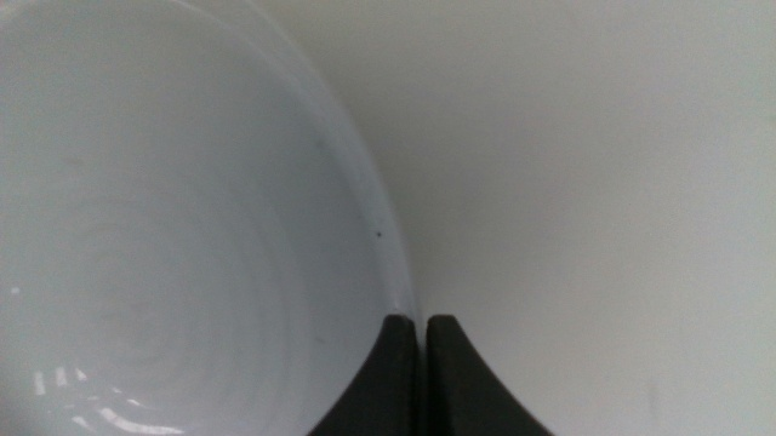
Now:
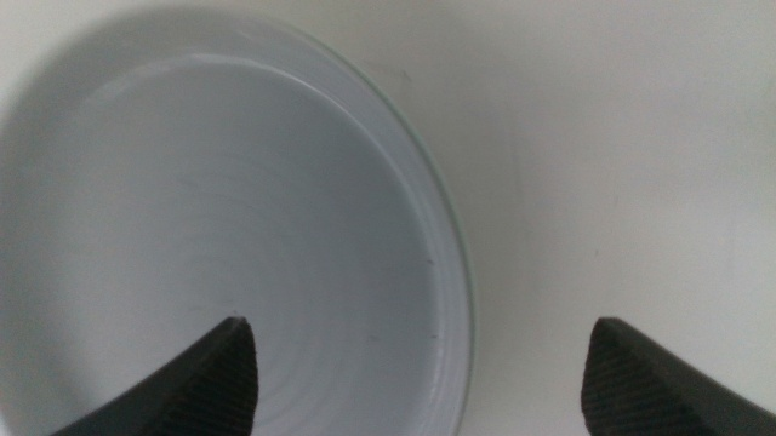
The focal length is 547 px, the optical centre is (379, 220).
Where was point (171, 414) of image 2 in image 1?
on the gripper
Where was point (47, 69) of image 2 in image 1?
out of view
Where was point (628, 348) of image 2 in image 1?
on the gripper
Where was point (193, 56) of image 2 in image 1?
out of view
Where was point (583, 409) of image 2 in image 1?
on the gripper
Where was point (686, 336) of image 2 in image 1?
out of view
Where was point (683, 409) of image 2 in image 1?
on the gripper
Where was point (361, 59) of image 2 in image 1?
out of view
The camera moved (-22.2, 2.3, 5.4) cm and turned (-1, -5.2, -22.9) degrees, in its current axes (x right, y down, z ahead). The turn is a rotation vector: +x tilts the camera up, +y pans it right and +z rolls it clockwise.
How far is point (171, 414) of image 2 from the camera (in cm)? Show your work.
Match in image 1: it moves with the camera, so can't triangulate
Estimated depth ≈ 8.0 cm
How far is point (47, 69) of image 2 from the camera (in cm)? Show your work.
Match in image 1: out of view, so can't triangulate
Estimated depth ≈ 20.8 cm
